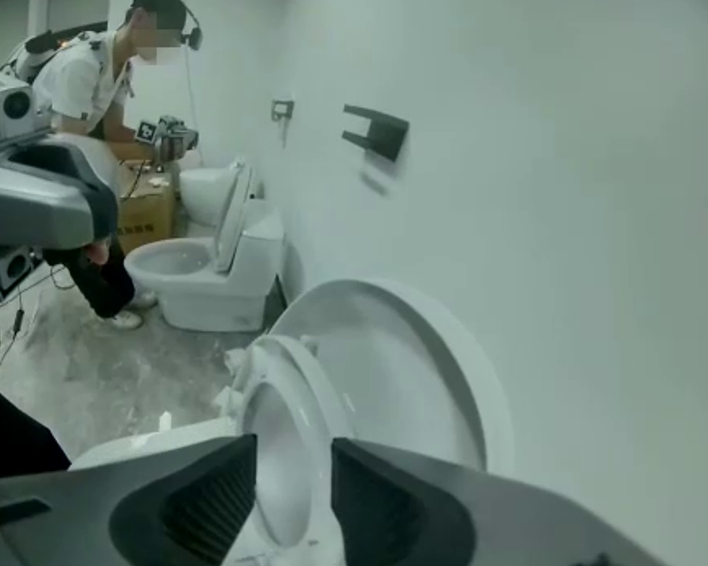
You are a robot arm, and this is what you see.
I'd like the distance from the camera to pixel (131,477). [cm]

3.4

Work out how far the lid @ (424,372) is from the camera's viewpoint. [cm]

19.5

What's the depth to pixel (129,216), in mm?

1150

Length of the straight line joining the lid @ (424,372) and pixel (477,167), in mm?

364

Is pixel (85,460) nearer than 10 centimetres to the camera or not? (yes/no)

No

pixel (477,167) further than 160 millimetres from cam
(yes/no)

Yes

